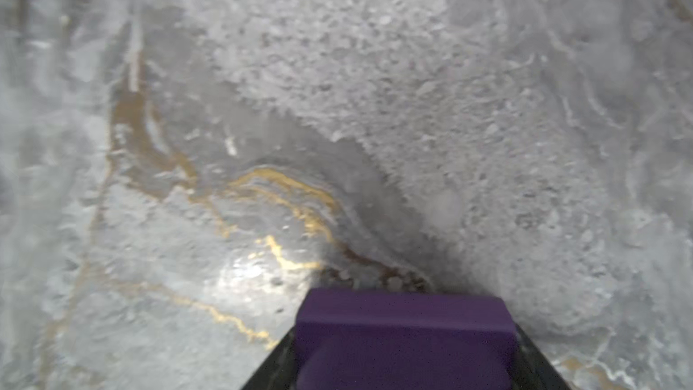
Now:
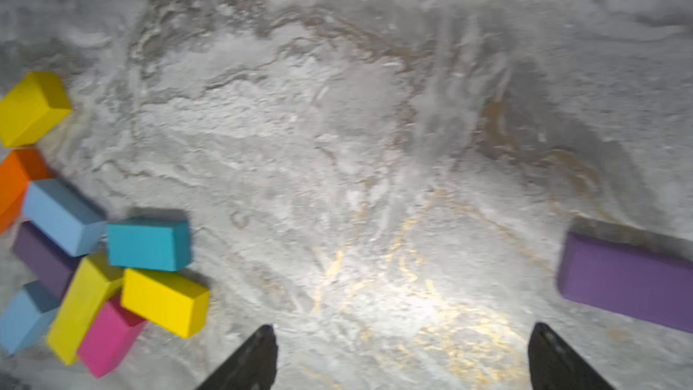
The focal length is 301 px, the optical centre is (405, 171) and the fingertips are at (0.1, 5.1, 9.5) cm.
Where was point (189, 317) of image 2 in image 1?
out of view
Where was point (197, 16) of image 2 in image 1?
out of view
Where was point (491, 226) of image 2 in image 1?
[192, 307]
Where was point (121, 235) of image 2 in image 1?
out of view
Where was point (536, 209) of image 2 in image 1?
[254, 268]
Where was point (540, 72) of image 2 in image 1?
[194, 24]
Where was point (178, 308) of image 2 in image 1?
out of view
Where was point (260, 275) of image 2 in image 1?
out of view
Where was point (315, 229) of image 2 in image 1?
out of view
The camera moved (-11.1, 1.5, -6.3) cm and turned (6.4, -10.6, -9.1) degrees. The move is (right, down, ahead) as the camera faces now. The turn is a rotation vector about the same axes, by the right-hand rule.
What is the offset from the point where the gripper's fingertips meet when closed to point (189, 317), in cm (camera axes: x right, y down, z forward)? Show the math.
In image 1: out of view, so can't triangulate
Estimated depth ~ 20.7 cm
Right of the camera ~ -14.9 cm
Down from the camera ~ 9.4 cm
From the fingertips = (right, down, depth) - fingertips = (-14.9, 9.4, 20.7) - (0.1, 5.1, 9.5) = (-15.0, 4.3, 11.2) cm
Between the fingers? no
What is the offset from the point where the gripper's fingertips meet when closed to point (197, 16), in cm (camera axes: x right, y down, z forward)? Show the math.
In image 1: out of view, so can't triangulate
Estimated depth ~ 20.1 cm
Right of the camera ~ -13.9 cm
Down from the camera ~ -9.7 cm
From the fingertips = (right, down, depth) - fingertips = (-13.9, -9.7, 20.1) - (0.1, 5.1, 9.5) = (-14.0, -14.8, 10.6) cm
Between the fingers? no
